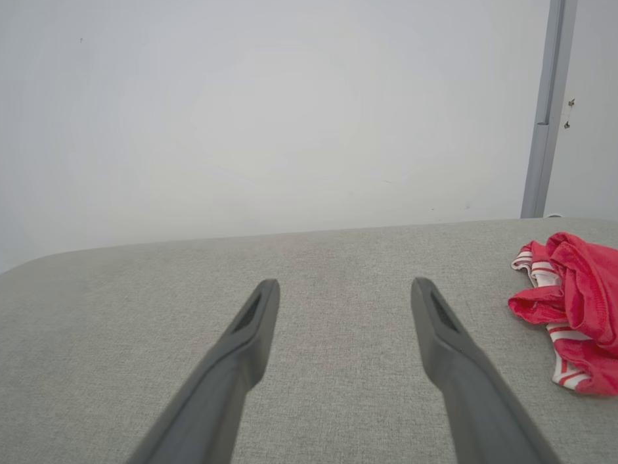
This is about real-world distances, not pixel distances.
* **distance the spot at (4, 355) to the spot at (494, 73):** 75.8 cm
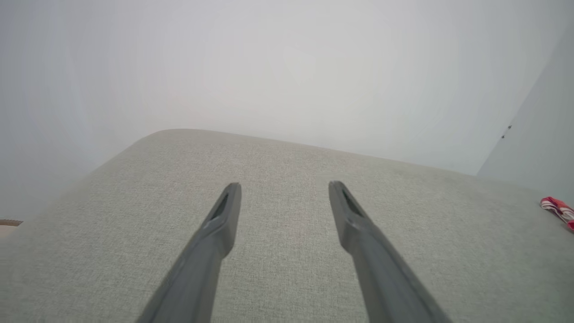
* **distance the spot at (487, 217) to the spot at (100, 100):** 102.5 cm
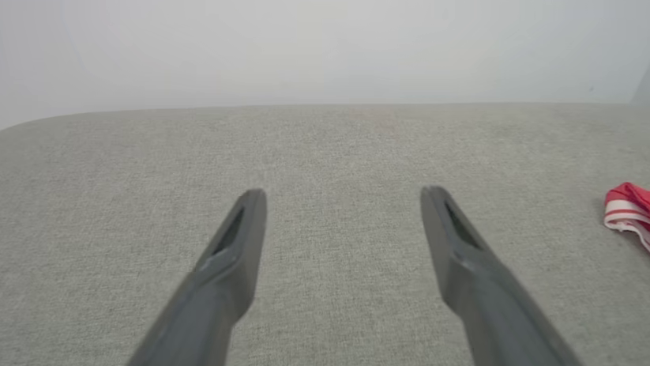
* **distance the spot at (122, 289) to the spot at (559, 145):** 39.7 cm
